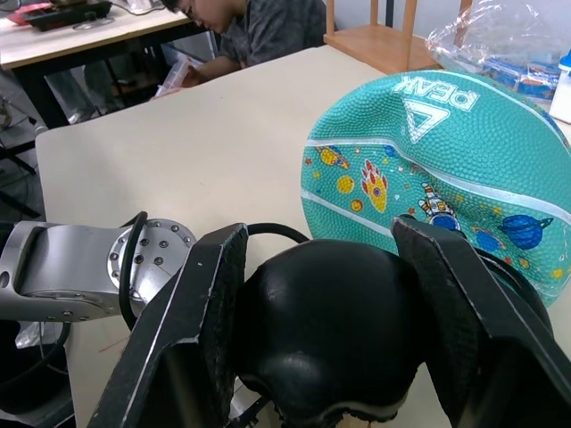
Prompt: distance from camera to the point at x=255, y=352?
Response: 7.1 centimetres

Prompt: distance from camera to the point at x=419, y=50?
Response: 65.2 centimetres

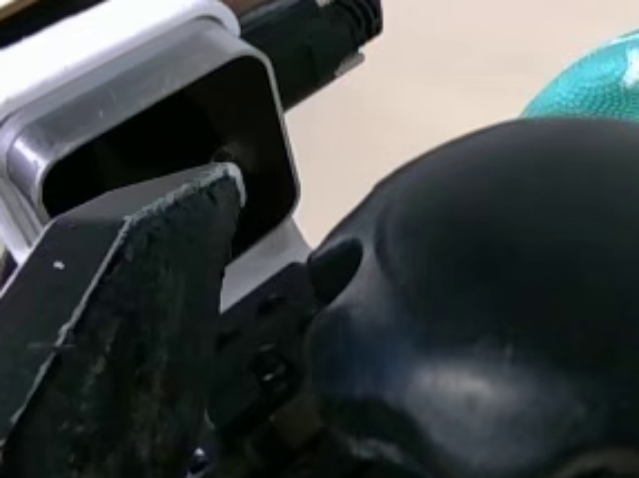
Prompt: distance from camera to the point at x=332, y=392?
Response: 8.5 centimetres

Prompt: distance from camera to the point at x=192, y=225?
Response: 9.0 centimetres

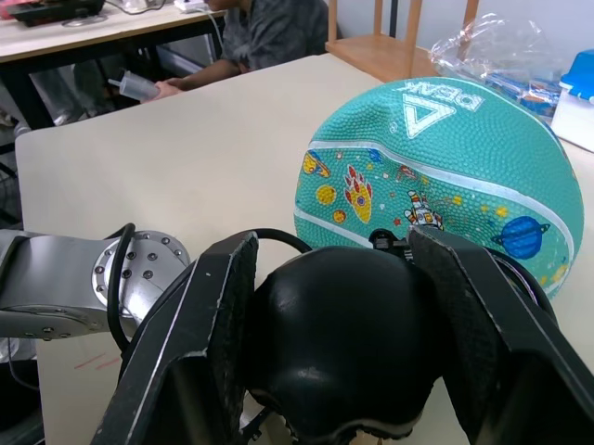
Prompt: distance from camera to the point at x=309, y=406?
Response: 6.5 centimetres

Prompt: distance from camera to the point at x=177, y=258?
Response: 23.0 centimetres

